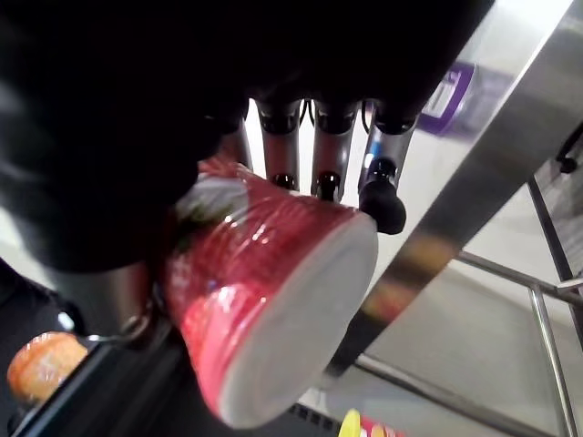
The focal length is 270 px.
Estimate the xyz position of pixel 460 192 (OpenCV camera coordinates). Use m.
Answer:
(0.145, -0.030, 0.227)

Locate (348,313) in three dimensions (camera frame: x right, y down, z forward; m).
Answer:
(0.023, 0.030, 0.099)

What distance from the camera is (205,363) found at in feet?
0.217

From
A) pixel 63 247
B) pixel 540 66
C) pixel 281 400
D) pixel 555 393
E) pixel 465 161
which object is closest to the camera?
pixel 63 247

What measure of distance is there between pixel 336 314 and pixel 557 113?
0.197m

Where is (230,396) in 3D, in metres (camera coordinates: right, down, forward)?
(-0.013, 0.040, 0.067)

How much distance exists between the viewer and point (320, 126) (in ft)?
0.393

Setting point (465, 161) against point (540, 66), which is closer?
point (540, 66)

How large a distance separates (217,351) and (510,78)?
0.766 ft

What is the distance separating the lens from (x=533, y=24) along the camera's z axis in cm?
16.4

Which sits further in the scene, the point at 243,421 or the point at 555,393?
the point at 555,393

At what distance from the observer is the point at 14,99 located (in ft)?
0.135

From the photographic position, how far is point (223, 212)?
75mm

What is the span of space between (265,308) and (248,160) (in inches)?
3.26

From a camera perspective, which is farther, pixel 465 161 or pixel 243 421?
pixel 465 161

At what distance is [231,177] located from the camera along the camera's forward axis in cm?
8.4

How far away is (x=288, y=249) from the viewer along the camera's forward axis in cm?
6.6

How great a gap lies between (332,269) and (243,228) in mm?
27

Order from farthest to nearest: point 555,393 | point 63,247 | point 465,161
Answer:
point 555,393 → point 465,161 → point 63,247

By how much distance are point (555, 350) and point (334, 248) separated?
1.016 meters

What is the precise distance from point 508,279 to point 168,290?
1150 mm

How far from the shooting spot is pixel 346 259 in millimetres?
80

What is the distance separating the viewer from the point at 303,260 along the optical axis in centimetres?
6.5
